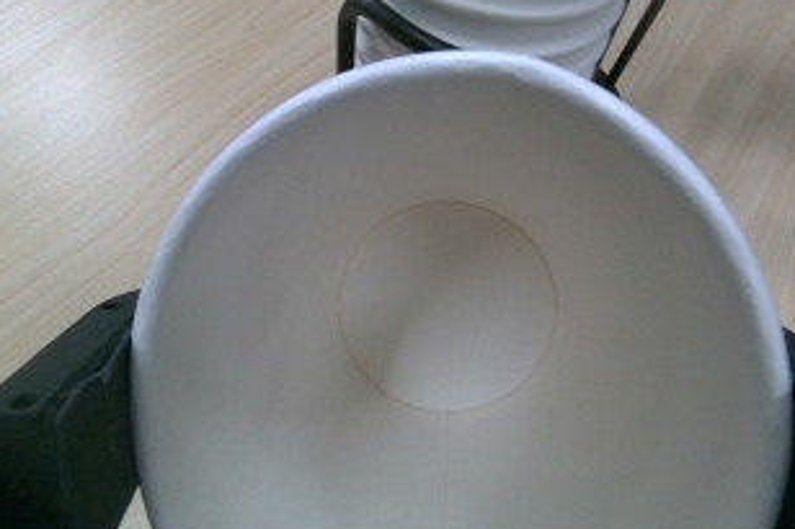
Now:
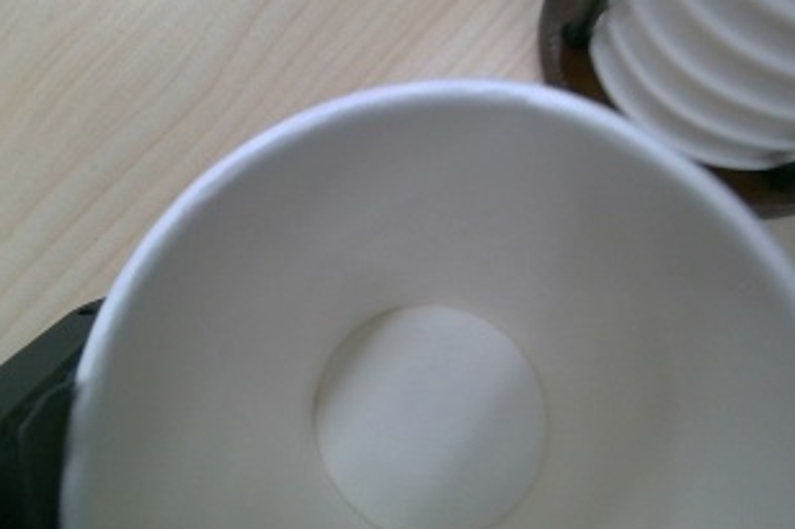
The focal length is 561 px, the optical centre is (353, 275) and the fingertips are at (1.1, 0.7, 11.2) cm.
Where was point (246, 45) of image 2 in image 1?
[150, 196]
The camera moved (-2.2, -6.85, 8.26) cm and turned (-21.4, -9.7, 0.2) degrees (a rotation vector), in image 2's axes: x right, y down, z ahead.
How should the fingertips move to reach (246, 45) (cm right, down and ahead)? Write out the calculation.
Match in image 1: (150, 196)
Lens distortion: small
Corrected for the turn = (150, 196) rotated by (21.4, 9.7, -0.2) degrees = (233, -31)
Disparity in y = -31 - 45 = -76 px
Pixels from centre = -31 - 275 = -306 px
Depth = (focal length * move down - pixels from centre * move ahead) / disparity = (561 * (-6.85) - (-306) * 8.26) / (-76) = (-3842.85 - (-2527.56)) / (-76) = -1315.29 / (-76) = 17.3 cm
Right of the camera = (x - centre x) * depth / focal length = (246 - 353) * 17.3 / 561 = -3.3 cm
Down from the camera = (y - centre y) * depth / focal length = (45 - 275) * 17.3 / 561 = -7.1 cm
From the fingertips = (right, down, depth) - fingertips = (-3.3, -7.1, 17.3) - (1.1, 0.7, 11.2) = (-4.4, -7.8, 6.1) cm
Between the fingers? no
